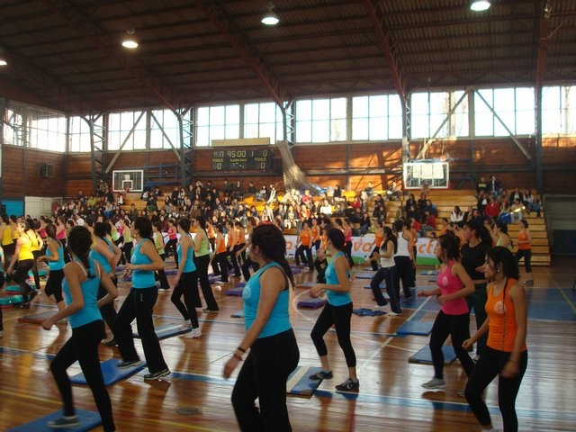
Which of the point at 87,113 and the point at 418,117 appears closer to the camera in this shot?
the point at 418,117

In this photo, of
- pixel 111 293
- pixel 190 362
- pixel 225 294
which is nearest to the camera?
pixel 111 293

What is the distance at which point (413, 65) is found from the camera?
2256 cm

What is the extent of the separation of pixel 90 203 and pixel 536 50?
891 inches

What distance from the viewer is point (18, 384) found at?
5.30m

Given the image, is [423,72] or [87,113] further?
[87,113]

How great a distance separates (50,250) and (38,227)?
480cm

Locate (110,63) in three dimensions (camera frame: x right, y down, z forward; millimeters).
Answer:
(-8481, -7279, 24391)

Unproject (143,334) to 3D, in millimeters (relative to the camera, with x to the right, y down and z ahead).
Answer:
(-1505, 1233, 5324)

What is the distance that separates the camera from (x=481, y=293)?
600 cm

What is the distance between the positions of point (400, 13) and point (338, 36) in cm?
297

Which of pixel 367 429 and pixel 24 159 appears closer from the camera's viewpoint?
pixel 367 429

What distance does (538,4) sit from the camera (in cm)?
1736

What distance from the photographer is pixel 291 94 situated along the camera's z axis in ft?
86.8

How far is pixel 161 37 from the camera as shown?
2130 centimetres

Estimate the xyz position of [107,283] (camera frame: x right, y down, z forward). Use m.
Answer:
(-1.53, 0.57, 4.33)

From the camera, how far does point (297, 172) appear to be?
24.9 metres

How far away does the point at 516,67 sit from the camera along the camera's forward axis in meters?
22.2

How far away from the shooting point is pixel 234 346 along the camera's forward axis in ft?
22.4

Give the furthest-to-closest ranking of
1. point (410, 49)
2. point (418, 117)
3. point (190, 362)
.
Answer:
point (418, 117) > point (410, 49) > point (190, 362)

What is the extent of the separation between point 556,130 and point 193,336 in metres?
21.4

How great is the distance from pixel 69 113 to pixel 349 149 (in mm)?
17729

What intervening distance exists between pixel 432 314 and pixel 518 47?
15.7 m
